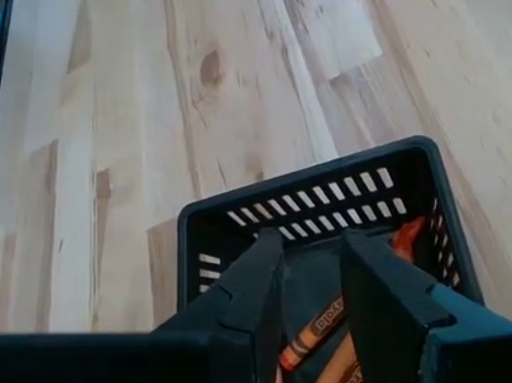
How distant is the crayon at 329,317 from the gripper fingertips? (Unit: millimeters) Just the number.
85
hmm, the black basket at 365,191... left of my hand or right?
right
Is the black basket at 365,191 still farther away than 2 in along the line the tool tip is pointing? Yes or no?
Yes
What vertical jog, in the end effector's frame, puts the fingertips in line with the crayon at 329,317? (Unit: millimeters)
down by 66
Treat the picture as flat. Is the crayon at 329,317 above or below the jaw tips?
Below
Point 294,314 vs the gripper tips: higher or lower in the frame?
Lower
